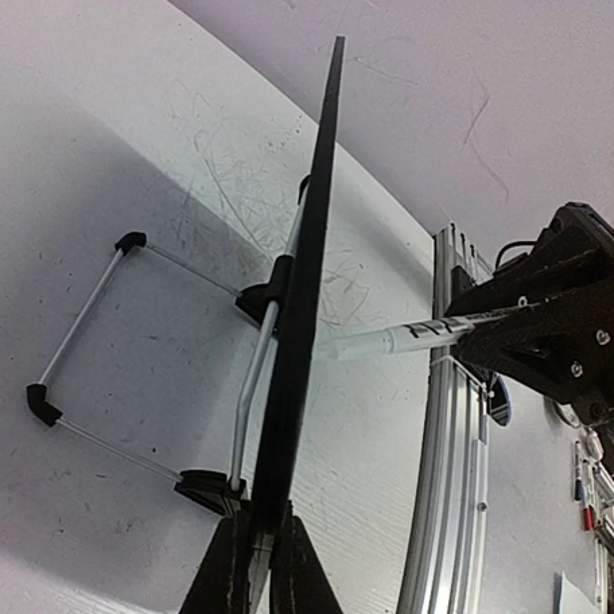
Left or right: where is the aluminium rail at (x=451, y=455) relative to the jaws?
right
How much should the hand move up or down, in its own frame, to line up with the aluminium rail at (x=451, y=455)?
24.2 cm down
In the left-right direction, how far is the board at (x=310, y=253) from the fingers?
0.9 cm to the right
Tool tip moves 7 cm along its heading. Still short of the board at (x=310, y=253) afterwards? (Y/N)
N
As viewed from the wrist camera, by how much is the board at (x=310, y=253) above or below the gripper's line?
5.4 cm up
